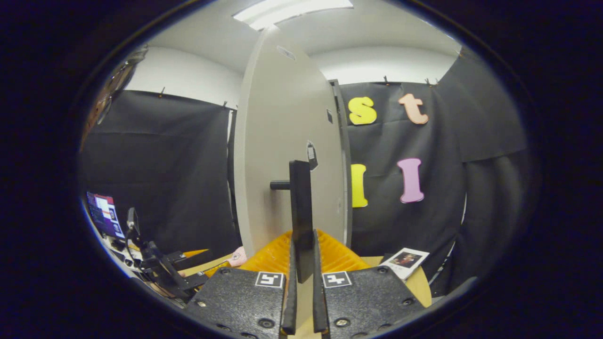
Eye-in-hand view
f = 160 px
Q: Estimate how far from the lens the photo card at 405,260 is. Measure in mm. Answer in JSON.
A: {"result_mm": 477}
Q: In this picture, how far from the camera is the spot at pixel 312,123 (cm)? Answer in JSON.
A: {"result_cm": 25.7}
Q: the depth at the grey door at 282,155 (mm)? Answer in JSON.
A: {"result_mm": 165}
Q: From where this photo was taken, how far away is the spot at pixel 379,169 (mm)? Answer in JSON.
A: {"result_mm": 837}
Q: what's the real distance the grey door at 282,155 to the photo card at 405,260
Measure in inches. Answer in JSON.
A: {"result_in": 30.9}
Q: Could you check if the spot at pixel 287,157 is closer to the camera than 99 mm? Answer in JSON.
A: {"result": false}
